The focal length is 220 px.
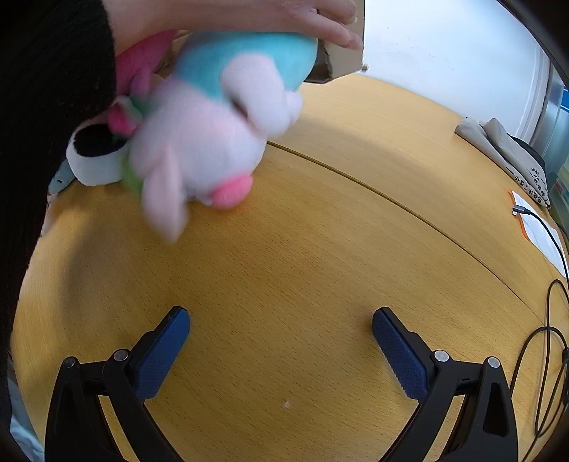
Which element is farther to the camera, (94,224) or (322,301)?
(94,224)

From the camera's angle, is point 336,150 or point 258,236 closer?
point 258,236

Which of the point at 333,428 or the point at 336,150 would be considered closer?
the point at 333,428

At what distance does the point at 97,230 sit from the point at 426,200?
31.6 centimetres

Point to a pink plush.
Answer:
[142,67]

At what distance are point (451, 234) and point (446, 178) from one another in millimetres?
93

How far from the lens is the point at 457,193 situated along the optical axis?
0.18m

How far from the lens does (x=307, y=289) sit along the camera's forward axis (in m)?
0.13

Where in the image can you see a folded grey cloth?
(505, 156)

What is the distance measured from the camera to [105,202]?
0.589 feet

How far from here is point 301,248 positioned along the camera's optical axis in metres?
0.15

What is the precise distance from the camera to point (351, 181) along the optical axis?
0.19 m

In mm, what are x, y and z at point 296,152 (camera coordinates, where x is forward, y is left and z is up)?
(213, -16, 95)

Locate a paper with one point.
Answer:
(540, 227)

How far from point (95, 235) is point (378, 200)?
10.37 inches

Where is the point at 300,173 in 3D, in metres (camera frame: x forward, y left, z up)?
(0.191, -0.018, 0.064)

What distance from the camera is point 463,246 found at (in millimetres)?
141

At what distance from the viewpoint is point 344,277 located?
0.13 metres

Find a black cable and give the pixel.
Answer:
(548, 320)

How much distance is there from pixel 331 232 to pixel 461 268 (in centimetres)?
11.6

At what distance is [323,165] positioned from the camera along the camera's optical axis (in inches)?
7.83
